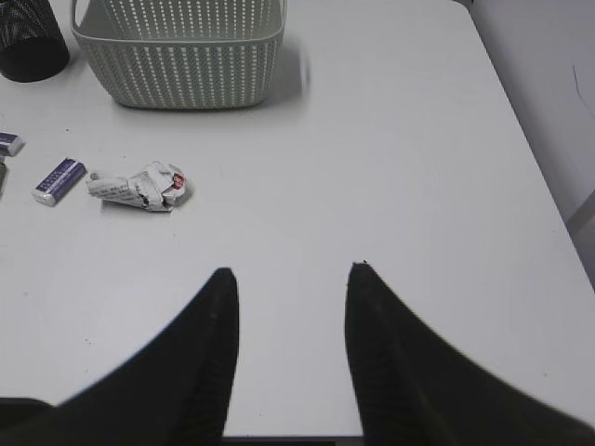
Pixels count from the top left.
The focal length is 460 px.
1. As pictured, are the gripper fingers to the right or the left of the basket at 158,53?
right
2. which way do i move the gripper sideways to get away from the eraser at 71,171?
right
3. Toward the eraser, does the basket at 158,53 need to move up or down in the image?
down
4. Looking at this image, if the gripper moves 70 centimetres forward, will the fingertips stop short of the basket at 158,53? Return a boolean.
false
